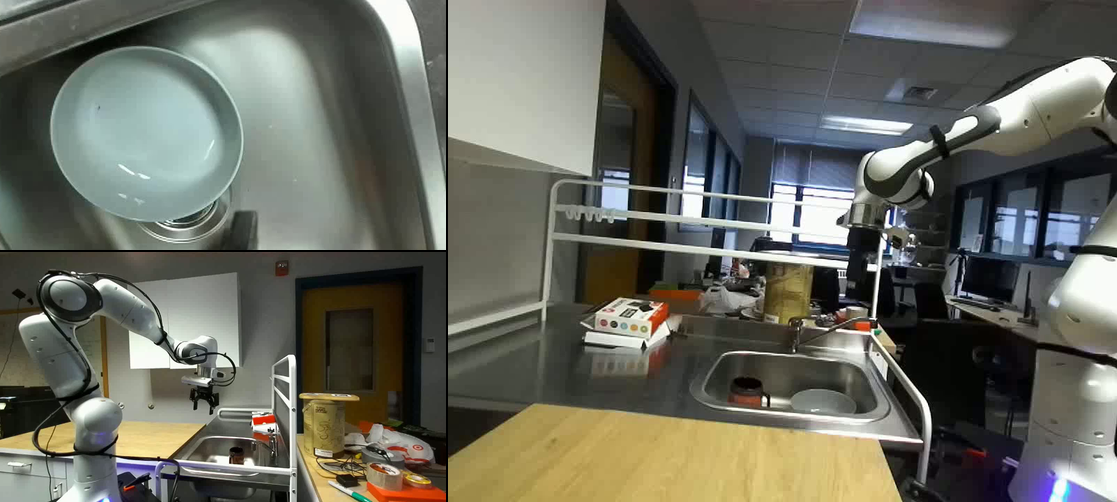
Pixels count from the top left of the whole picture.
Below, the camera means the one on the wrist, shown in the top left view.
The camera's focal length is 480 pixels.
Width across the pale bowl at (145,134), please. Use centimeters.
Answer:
About 19.0 centimeters.
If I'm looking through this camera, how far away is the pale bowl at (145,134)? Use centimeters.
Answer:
About 52.6 centimeters.
